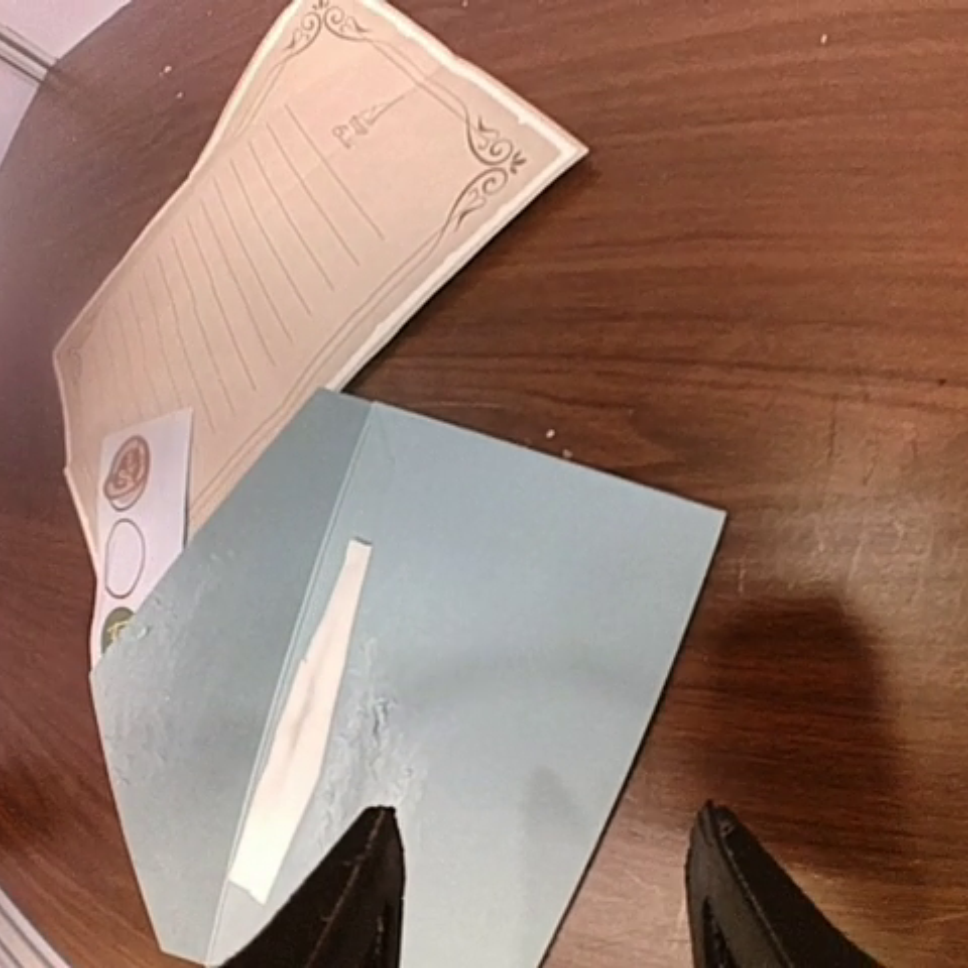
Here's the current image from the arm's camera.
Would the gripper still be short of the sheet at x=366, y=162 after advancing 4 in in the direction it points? Yes
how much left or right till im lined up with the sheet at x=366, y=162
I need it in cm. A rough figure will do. Left by 6 cm
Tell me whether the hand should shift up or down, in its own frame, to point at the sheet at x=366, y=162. Up
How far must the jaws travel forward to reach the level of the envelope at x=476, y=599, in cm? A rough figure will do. Roughly 9 cm
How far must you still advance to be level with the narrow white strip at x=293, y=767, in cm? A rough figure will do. Roughly 7 cm
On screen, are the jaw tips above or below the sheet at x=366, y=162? Below
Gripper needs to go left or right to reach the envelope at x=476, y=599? Left
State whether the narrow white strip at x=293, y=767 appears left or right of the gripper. Left
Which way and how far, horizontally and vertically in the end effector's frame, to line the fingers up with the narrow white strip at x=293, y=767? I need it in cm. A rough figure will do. Left by 8 cm, down by 7 cm
